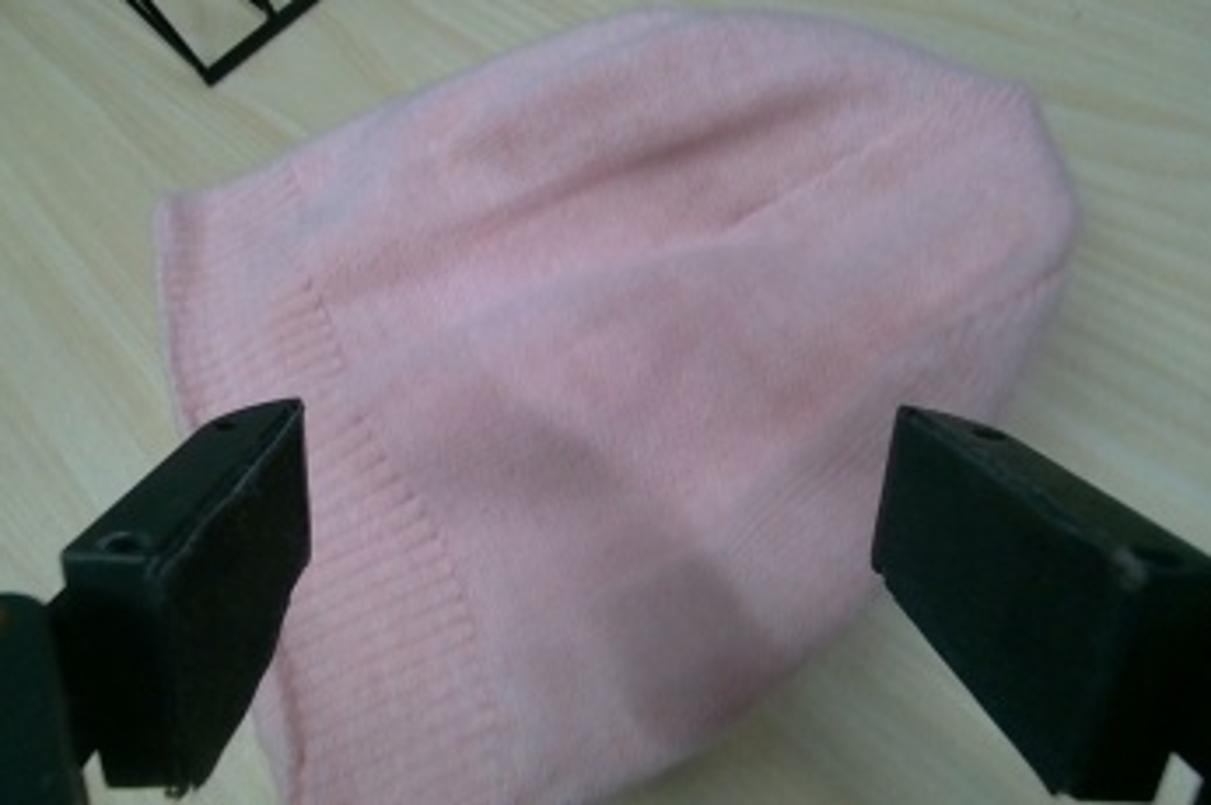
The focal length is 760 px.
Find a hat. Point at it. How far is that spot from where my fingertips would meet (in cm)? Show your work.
Where the fingertips would meet: at (577, 429), depth ~ 11.2 cm
Hat: at (617, 369), depth ~ 16.6 cm
Forward = object depth - fingertip depth = 16.6 - 11.2 = 5.4 cm
Right of the fingertips ~ 1.3 cm
Down from the fingertips ~ -1.0 cm
Total distance = sqrt(forward**2 + right**2 + down**2) = sqrt(5.4**2 + 1.3**2 + (-1.0)**2) = 5.6 cm
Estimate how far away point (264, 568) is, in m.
0.08
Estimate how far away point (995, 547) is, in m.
0.08
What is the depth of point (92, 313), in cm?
24.5
